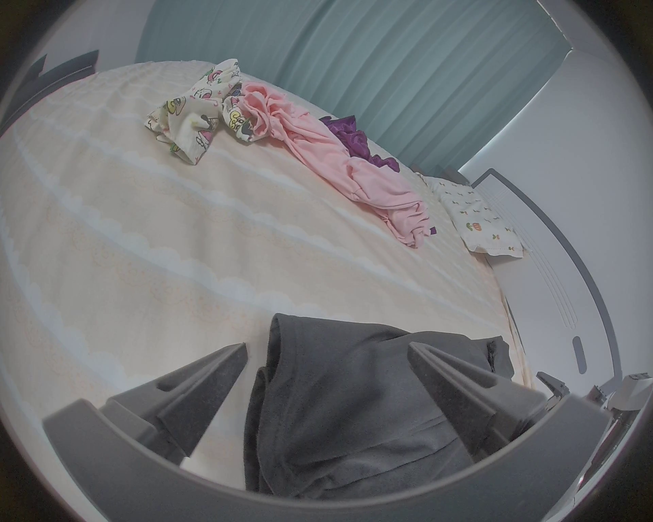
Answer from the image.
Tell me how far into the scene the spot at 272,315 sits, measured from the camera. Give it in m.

0.117 meters

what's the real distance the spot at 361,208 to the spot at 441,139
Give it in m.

1.510 meters

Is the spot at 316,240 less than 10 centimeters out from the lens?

No

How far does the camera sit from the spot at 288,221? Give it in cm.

17.6 centimeters

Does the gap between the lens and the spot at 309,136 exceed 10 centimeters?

Yes

